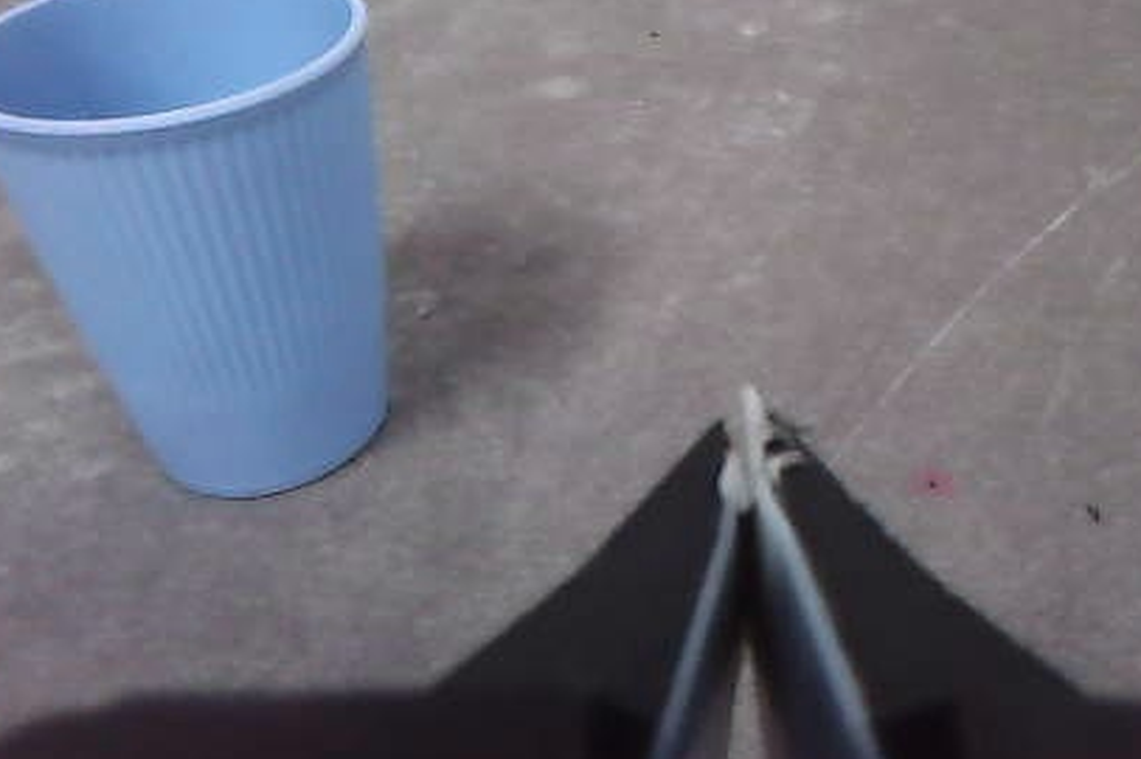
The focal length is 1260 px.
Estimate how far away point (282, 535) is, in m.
0.29
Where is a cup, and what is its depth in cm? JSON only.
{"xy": [181, 215], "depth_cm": 25.0}
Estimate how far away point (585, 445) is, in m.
0.32
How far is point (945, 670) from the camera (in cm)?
8.2
